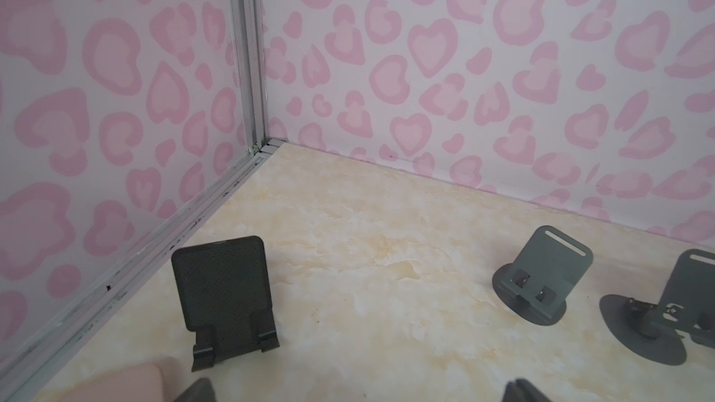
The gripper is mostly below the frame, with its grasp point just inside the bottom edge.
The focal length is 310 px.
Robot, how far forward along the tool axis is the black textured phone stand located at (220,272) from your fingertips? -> approximately 14.2 centimetres
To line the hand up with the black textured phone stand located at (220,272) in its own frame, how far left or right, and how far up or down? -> 10.8 centimetres left, 5.6 centimetres down
